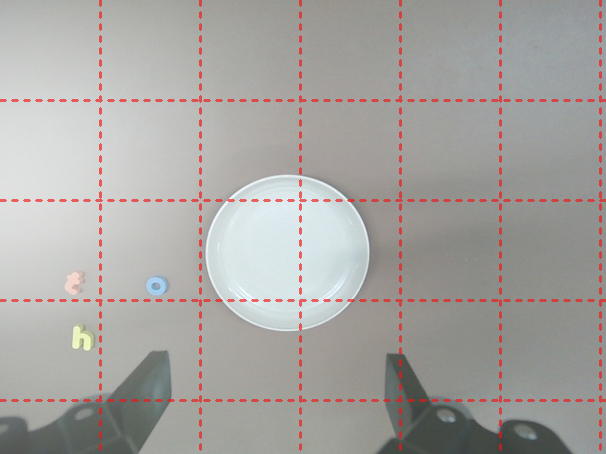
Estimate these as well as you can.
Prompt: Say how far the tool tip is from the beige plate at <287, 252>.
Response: Distance is 12 inches.

